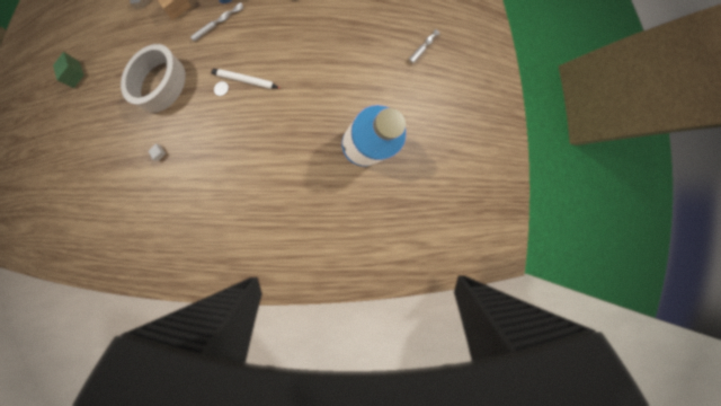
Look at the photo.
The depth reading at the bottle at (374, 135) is 27.0 centimeters.
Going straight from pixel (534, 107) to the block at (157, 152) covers 154.0 centimeters.
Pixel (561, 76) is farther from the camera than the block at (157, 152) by 90.1 centimeters.
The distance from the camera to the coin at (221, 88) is 33.3 centimeters.
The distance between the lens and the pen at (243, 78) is 33.2 centimeters.
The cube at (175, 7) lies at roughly 28.5 centimeters from the camera.
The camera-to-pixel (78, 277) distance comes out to 28.4 centimeters.
